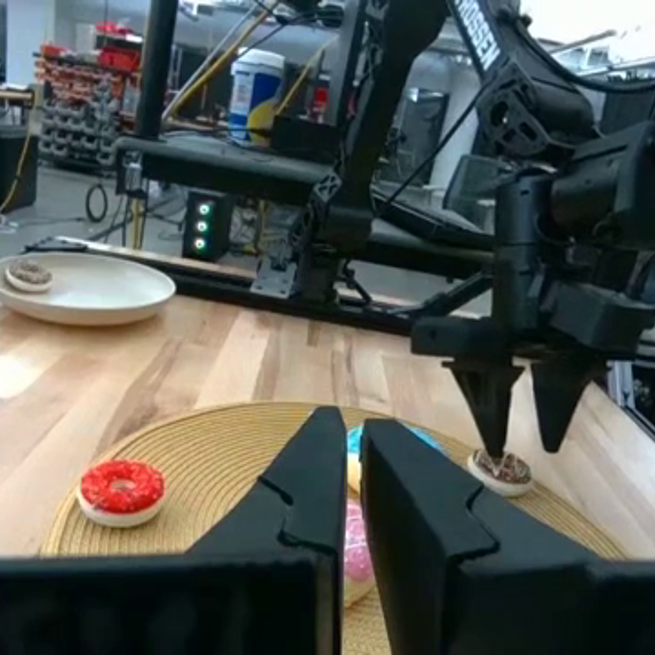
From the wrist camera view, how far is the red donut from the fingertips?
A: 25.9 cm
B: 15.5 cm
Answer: A
